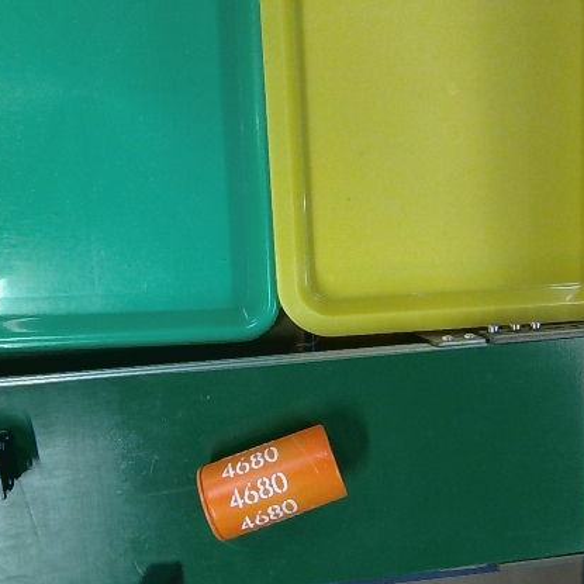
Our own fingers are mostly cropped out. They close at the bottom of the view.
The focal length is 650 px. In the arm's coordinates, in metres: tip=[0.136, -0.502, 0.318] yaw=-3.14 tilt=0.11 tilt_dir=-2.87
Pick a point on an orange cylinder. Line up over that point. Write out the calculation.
Orange cylinder: pixel (279, 479)
Where the gripper would land: (307, 399)
Offset right in the picture ≈ -0.019 m
Offset up in the picture ≈ -0.043 m
Picture right, in the arm's axes = (cos(yaw), sin(yaw)) = (cos(-3.14), sin(-3.14)) = (-1.000, -0.002)
Picture up, in the arm's axes = (-sin(yaw), cos(yaw)) = (0.002, -1.000)
Move = offset right * picture right + offset up * picture up = -0.019 * (-1.000, -0.002) + (-0.043) * (0.002, -1.000) = (0.019, 0.043) m
New position = tip + move = (0.136, -0.502) + (0.019, 0.043) = (0.155, -0.459) m
Length of the move = sqrt(0.019^2 + 0.043^2) = 0.047 m
Lined up already (within 0.02 m)? 0.047 >= 0.02, so no
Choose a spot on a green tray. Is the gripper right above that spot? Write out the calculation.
Green tray: pixel (72, 155)
Where the gripper would land: (307, 399)
Offset right in the picture ≈ -0.149 m
Offset up in the picture ≈ 0.160 m
Picture right, in the arm's axes = (cos(yaw), sin(yaw)) = (cos(-3.14), sin(-3.14)) = (-1.000, -0.002)
Picture up, in the arm's axes = (-sin(yaw), cos(yaw)) = (0.002, -1.000)
Move = offset right * picture right + offset up * picture up = -0.149 * (-1.000, -0.002) + 0.160 * (0.002, -1.000) = (0.149, -0.160) m
New position = tip + move = (0.136, -0.502) + (0.149, -0.160) = (0.285, -0.662) m
Length of the move = sqrt(0.149^2 + (-0.160)^2) = 0.219 m
Lined up (within 0.02 m)? 0.219 >= 0.02, so no
